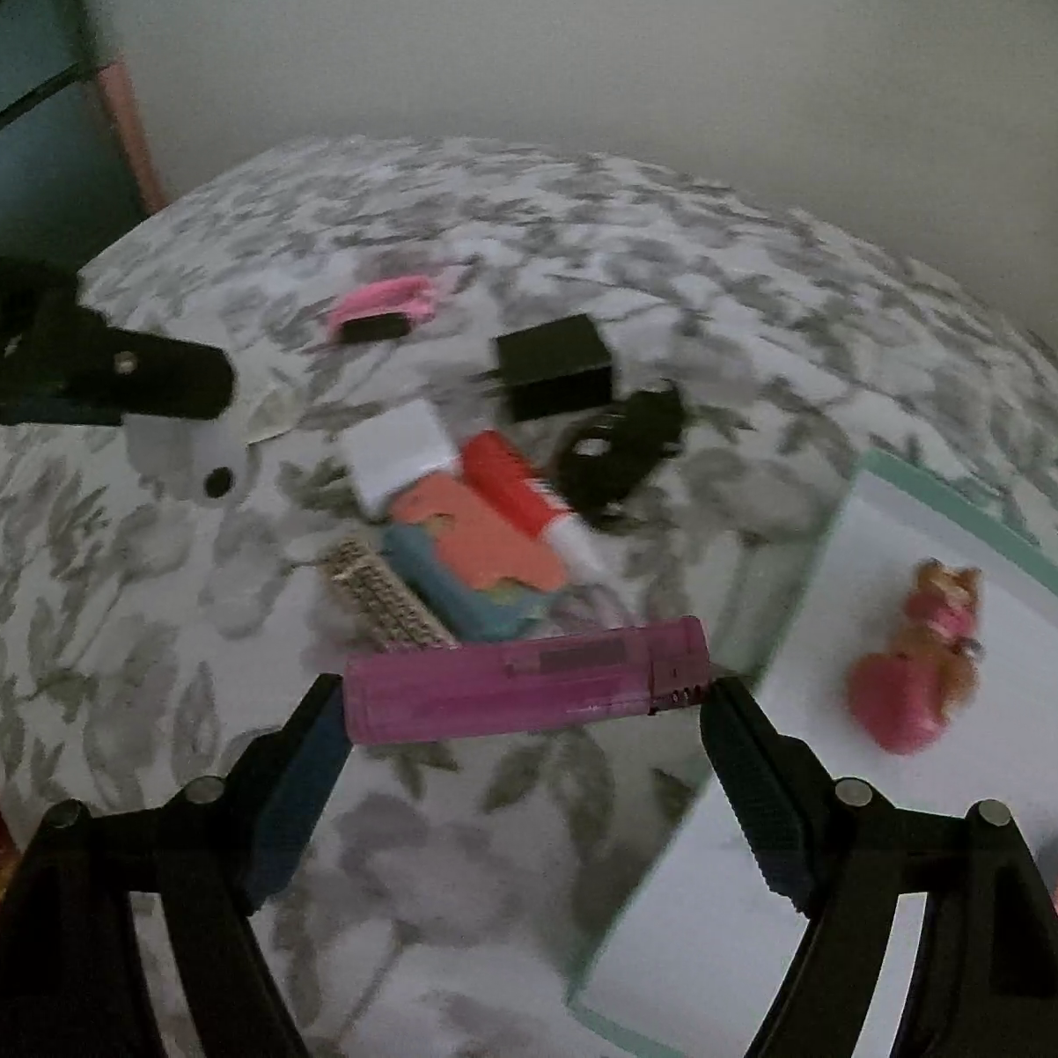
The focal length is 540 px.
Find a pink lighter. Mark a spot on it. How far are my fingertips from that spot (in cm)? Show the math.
Where the fingertips would meet: at (527, 683), depth: about 12.9 cm
Pink lighter: at (554, 682), depth: about 11.0 cm
Forward = object depth - fingertip depth = 11.0 - 12.9 = -1.9 cm
Right of the fingertips: about 0.6 cm
Down from the fingertips: about -0.5 cm
Straight-line distance = sqrt(forward^2 + right^2 + down^2) = sqrt((-1.9)^2 + 0.6^2 + (-0.5)^2) = 2.1 cm
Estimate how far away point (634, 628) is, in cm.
11.6
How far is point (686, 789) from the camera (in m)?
0.162
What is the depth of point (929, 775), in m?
0.146
